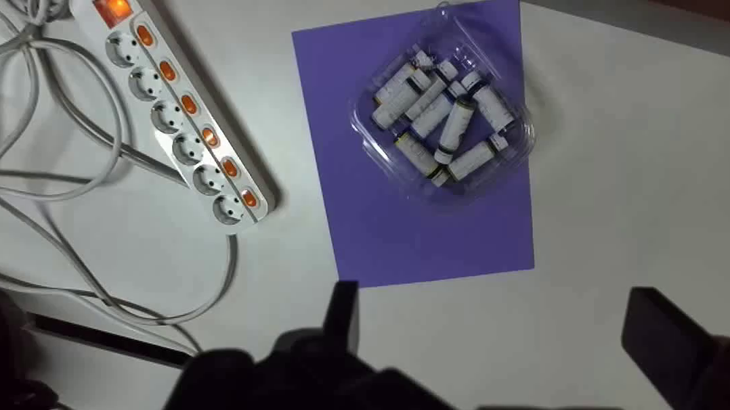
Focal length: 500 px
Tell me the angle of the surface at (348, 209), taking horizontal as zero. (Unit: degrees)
1
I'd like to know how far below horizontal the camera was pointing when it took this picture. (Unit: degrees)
73
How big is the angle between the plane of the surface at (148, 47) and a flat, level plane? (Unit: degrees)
9
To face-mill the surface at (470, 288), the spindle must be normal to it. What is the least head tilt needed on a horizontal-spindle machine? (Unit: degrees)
90
